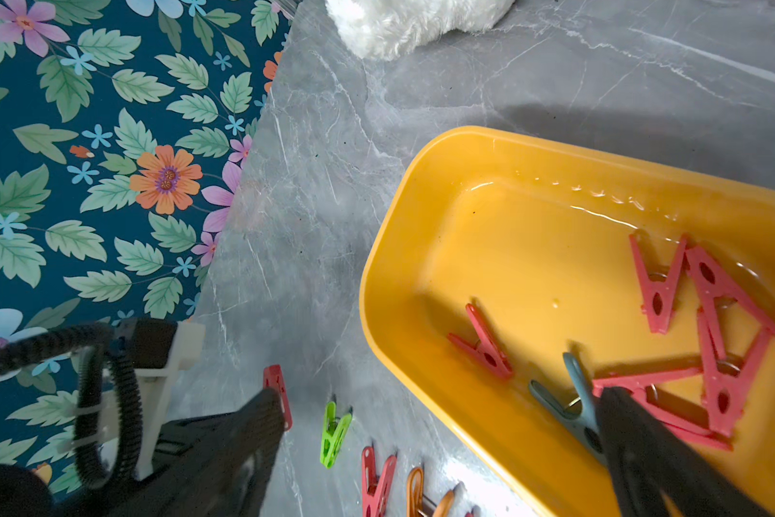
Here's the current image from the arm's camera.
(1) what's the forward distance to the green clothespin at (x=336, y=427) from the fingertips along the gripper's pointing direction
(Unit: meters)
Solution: 0.128m along the approach axis.
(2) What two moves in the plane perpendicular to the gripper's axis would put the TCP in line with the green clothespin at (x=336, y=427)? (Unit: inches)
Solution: It's 3.6in to the left and 8.3in down.
